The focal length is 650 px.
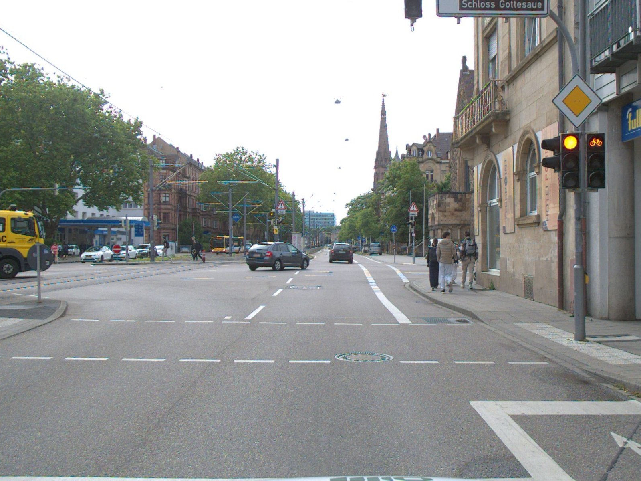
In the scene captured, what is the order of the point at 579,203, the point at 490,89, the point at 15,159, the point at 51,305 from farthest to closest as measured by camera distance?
the point at 15,159, the point at 490,89, the point at 51,305, the point at 579,203

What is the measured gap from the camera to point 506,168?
1779 cm

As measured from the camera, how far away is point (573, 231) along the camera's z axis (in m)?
13.0

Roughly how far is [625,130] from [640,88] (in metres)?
0.78

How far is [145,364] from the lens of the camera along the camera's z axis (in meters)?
7.91

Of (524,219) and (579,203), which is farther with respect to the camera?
(524,219)

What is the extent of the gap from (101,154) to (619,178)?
70.9 m

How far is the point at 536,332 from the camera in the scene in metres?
10.7

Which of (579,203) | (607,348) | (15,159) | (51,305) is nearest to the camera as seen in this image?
(607,348)

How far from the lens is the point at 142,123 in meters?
80.6

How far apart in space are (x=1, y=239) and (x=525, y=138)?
20.6m

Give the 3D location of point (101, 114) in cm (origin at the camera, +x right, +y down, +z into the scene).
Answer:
(-2545, -1405, 7633)

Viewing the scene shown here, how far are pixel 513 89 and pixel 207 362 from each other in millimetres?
12430

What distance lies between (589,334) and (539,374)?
345 centimetres

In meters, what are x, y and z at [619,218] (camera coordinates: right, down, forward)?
(5.61, -0.39, 11.93)

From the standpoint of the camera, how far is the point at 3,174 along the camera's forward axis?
65646 millimetres

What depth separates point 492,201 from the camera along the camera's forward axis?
2034cm

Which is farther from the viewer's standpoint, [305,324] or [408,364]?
[305,324]

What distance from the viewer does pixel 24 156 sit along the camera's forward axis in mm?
69069

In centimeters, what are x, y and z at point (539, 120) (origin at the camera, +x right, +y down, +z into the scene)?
(513, -269, 1496)

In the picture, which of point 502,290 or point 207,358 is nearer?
point 207,358

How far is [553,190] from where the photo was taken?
554 inches

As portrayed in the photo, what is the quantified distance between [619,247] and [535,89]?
491 cm
